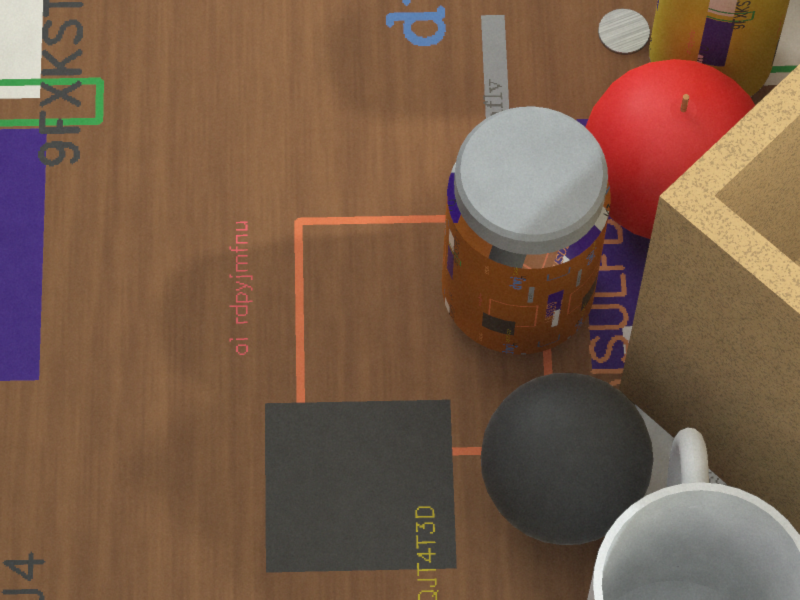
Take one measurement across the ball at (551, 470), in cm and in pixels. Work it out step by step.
Real size ≈ 6.6 cm
Edge pixels: (505, 518), (624, 396)
Apparent size = √((624 - 505)² + (518 - 396)²) = 170 px
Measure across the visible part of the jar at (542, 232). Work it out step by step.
Real size ≈ 6.1 cm
Edge pixels: (445, 219), (603, 241)
Apparent size = √((603 - 445)² + (241 - 219)²) = 160 px
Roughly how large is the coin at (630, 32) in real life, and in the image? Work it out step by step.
Real size ≈ 2.2 cm
Edge pixels: (598, 32), (649, 32)
Apparent size = 649 - 598 = 51 px
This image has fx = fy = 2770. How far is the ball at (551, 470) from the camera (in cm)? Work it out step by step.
Depth = focal length · real size / apparent size = 2770 · 6.6 / 170 = 107.5 cm
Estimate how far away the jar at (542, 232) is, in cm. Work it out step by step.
Depth = focal length · real size / apparent size = 2770 · 6.1 / 160 = 105.6 cm
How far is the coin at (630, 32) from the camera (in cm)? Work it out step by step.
Depth = focal length · real size / apparent size = 2770 · 2.2 / 51 = 119.5 cm
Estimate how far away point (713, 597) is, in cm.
108.2
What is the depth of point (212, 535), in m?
1.095
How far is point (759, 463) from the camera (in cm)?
106.7
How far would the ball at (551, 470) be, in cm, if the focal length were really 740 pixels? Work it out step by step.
Depth = focal length · real size / apparent size = 740 · 6.6 / 170 = 28.7 cm
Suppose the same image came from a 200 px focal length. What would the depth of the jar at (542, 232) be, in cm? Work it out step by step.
Depth = focal length · real size / apparent size = 200 · 6.1 / 160 = 7.6 cm
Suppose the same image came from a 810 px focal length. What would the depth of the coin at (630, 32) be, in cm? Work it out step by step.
Depth = focal length · real size / apparent size = 810 · 2.2 / 51 = 34.9 cm
